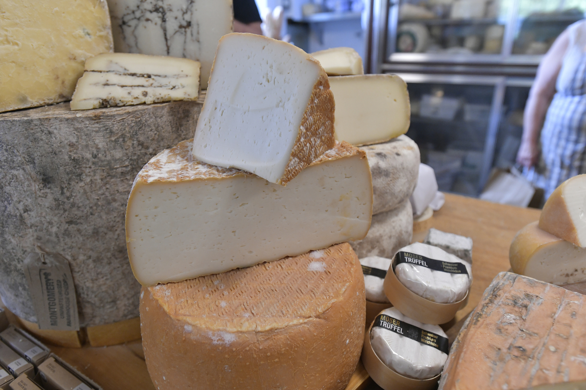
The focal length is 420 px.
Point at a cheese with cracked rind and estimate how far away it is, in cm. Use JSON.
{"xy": [265, 109], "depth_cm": 40.0}
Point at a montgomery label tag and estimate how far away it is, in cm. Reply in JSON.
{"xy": [52, 291], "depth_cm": 46.6}
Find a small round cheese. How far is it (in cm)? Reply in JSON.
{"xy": [408, 349], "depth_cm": 41.8}
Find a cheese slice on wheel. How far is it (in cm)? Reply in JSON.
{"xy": [240, 214], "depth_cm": 41.1}
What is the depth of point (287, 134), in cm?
38.1
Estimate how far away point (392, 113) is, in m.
0.579
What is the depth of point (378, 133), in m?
0.578
